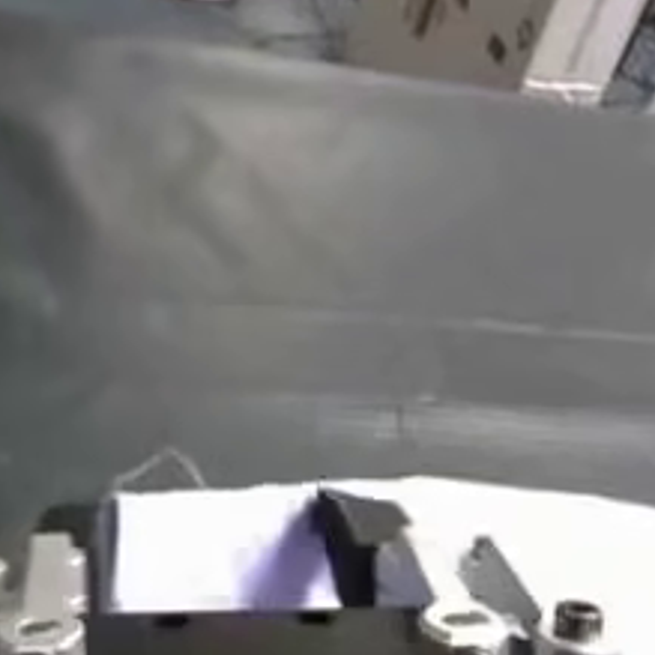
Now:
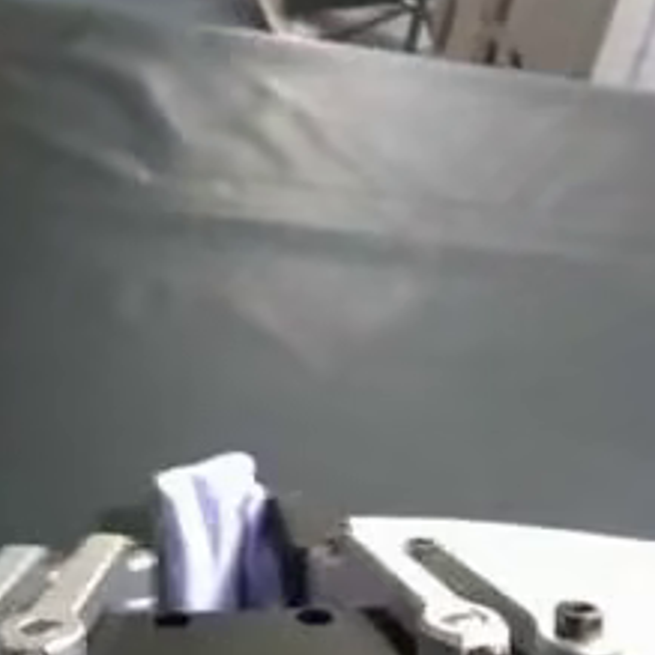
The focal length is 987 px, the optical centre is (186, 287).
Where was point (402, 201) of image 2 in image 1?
[386, 268]
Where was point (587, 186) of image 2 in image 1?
[619, 237]
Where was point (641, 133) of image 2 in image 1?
out of view
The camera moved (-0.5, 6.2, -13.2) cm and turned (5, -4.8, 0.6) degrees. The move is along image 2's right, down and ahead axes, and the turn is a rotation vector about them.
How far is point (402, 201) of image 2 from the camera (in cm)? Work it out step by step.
In image 1: (386, 268)
Lens distortion: small
With the camera's turn undone = (386, 268) rotated by (-5, 4.8, -0.6) degrees = (475, 352)
Disparity in y = 352 − 201 = 151 px
Pixels from centre = 352 − 287 = 65 px
Depth = (focal length × move down − pixels from centre × move ahead) ÷ disparity = (987 × 6.2 − 65 × (-13.2)) ÷ 151 = (6119.4 − (-858)) ÷ 151 = 6977.4 ÷ 151 = 46.2 cm
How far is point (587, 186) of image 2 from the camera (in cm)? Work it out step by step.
In image 1: (619, 237)
Lens distortion: small
With the camera's turn undone = (619, 237) rotated by (-5, 4.8, -0.6) degrees = (721, 318)
Disparity in x = 721 − 587 = 134 px
Pixels from centre = 721 − 186 = 535 px
Depth = (focal length × move right − pixels from centre × move ahead) ÷ disparity = (987 × (-0.5) − 535 × (-13.2)) ÷ 134 = (-493.5 − (-7062)) ÷ 134 = 6568.5 ÷ 134 = 49.0 cm
